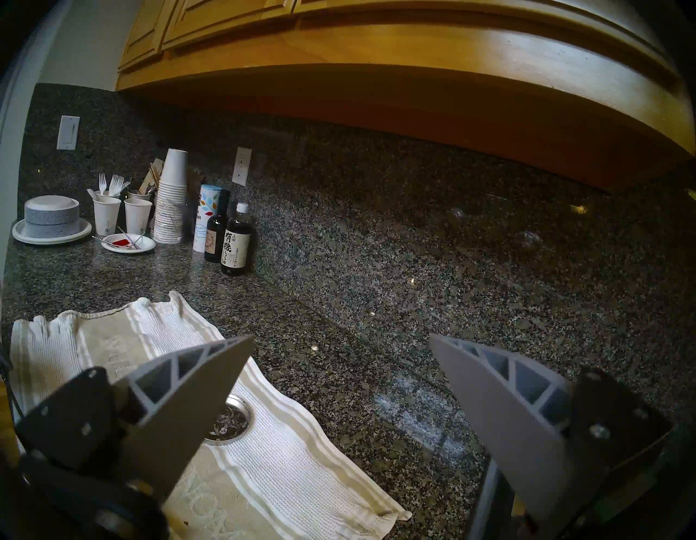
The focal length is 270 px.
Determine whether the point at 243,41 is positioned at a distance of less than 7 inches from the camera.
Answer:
No
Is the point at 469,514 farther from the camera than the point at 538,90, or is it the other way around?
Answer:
point at 469,514
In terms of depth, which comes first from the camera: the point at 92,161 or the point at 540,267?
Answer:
point at 540,267
